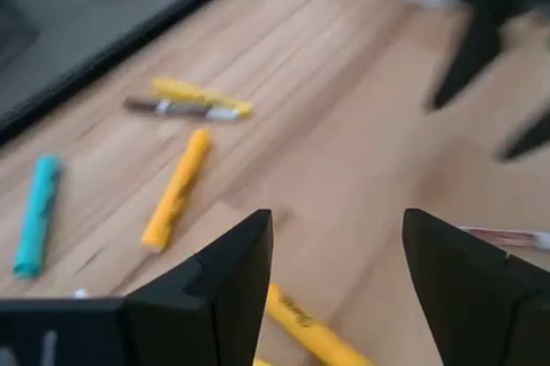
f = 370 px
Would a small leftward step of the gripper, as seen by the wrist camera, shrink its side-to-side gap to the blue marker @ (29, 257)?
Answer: yes
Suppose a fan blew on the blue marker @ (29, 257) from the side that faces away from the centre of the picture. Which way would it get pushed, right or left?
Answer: right
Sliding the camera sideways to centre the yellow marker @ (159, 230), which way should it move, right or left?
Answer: left
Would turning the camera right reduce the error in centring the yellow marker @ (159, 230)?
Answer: no
